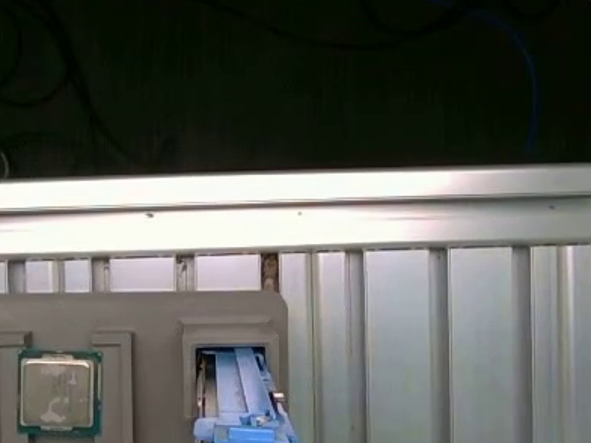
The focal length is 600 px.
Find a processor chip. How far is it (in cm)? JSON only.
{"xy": [56, 381], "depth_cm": 26.5}
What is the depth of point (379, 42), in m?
1.118
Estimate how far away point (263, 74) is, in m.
1.117
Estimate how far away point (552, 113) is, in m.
1.125
